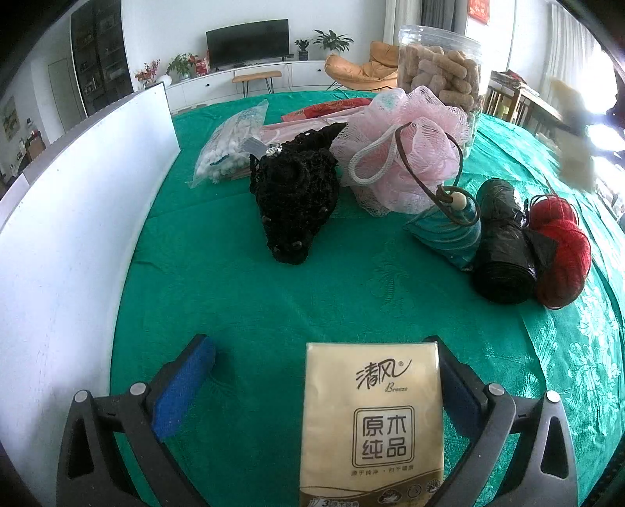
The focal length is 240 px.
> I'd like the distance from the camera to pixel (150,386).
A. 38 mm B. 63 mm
B. 63 mm
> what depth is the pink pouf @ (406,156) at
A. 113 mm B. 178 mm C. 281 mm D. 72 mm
A. 113 mm
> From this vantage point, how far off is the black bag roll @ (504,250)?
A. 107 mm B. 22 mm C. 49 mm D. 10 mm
A. 107 mm
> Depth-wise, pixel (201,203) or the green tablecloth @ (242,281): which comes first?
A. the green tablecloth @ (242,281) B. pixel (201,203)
A. the green tablecloth @ (242,281)
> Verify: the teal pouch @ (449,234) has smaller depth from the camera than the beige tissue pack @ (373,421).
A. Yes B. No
B. No
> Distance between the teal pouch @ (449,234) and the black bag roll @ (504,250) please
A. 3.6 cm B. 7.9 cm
A. 3.6 cm
